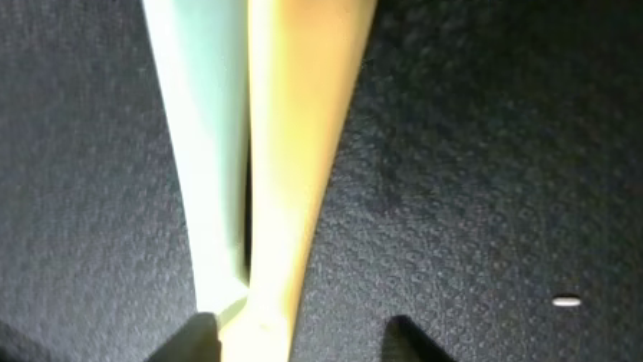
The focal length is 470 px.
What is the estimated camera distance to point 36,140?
4.21 inches

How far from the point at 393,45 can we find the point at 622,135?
0.171 ft

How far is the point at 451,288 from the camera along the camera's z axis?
0.402ft

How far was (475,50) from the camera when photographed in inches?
3.63

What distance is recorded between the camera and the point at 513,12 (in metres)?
0.088

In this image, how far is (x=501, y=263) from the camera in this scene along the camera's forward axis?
4.64 inches

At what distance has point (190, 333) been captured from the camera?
81mm

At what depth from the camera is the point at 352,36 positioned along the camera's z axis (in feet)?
0.248

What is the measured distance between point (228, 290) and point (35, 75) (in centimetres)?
6.5

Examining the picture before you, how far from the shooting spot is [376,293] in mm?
125

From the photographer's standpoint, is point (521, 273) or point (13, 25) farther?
point (521, 273)

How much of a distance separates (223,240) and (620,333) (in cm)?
10.8

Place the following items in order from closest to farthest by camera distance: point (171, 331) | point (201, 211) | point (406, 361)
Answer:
point (406, 361) → point (201, 211) → point (171, 331)

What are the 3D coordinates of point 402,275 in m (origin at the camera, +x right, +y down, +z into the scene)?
(0.021, 0.024, 0.121)

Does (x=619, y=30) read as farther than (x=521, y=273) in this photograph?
No

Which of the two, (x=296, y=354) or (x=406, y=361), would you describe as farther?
(x=296, y=354)

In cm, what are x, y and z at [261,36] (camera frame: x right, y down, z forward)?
(-1.0, -2.3, 7.4)

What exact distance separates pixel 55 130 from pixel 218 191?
0.146 feet

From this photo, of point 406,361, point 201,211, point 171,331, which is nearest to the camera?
point 406,361

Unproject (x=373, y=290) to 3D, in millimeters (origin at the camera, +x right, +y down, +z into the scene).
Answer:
(14, 29, 124)

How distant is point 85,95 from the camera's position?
101mm

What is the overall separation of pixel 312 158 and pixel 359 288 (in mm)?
51

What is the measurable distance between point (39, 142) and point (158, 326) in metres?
0.062
